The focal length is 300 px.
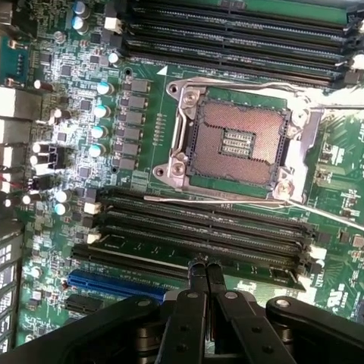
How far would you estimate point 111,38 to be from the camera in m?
0.180

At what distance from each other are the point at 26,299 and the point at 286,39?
0.864 ft

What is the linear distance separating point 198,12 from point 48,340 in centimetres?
18.9

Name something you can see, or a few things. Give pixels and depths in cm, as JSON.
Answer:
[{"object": "open processor socket", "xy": [234, 144], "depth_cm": 19.5}]

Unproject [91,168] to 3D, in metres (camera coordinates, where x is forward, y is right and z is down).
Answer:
(0.210, -0.064, -0.009)

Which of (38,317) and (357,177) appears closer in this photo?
(357,177)

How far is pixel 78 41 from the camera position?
0.200 m

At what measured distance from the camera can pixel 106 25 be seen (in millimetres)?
178

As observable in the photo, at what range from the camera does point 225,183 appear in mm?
199

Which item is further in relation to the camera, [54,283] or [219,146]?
[54,283]

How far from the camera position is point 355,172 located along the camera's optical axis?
19.0 cm

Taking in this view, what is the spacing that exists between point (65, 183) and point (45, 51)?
3.59 inches

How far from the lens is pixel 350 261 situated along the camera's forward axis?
0.649 ft

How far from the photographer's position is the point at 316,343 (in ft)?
0.287

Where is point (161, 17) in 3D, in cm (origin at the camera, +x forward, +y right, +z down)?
(18.9, -1.3, -10.4)

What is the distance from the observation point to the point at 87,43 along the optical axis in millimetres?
199

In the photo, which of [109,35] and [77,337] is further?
[109,35]

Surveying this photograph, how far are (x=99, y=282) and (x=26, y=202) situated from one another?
0.076 meters
